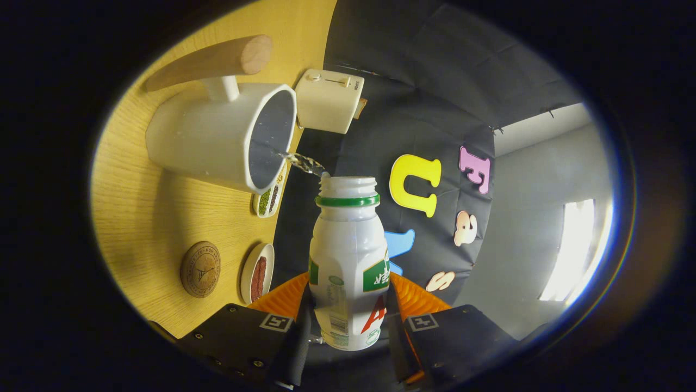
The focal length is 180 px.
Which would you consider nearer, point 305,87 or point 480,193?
point 305,87

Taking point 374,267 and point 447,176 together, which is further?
point 447,176

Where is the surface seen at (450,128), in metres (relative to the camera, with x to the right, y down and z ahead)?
(0.717, -0.626, 1.066)

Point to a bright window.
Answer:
(576, 250)

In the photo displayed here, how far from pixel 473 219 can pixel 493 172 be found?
1.897ft

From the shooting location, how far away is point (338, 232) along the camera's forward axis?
97 mm

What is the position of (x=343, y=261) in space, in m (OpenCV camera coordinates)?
(-0.005, 0.037, 0.094)

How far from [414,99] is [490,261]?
1828mm

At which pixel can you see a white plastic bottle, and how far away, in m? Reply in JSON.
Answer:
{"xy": [348, 256], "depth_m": 0.094}

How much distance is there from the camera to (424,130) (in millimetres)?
997

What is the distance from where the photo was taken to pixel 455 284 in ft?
3.143

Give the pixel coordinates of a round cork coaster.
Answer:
[200, 269]

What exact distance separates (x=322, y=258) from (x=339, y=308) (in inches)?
1.69

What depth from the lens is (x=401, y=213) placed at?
0.887 metres

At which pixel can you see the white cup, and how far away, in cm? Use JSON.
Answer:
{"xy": [223, 136], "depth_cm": 6.7}

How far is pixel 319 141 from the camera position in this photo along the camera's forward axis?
2.693 feet

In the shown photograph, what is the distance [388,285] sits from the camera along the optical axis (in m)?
0.113

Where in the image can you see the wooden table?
[141,218]

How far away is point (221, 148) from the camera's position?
0.229 ft

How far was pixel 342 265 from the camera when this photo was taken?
3.68 inches

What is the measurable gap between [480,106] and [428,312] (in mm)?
1778

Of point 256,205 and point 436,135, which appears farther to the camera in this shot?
point 436,135

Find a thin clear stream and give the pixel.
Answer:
(302,161)
